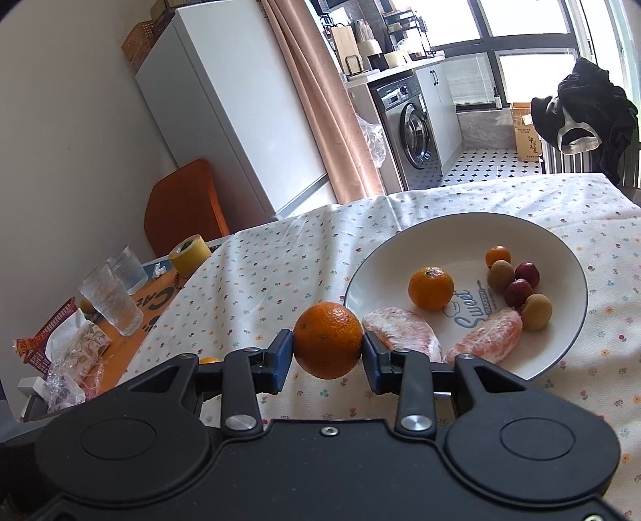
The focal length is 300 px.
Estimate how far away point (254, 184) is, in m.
1.00
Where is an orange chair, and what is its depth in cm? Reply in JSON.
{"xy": [184, 209], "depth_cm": 108.5}
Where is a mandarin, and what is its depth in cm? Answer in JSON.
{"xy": [327, 338], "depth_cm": 12.6}
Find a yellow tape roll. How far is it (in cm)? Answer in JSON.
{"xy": [189, 255], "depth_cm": 51.3}
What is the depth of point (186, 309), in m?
0.42
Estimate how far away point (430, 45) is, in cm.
202.0
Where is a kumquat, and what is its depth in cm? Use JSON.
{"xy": [498, 256], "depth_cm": 24.2}
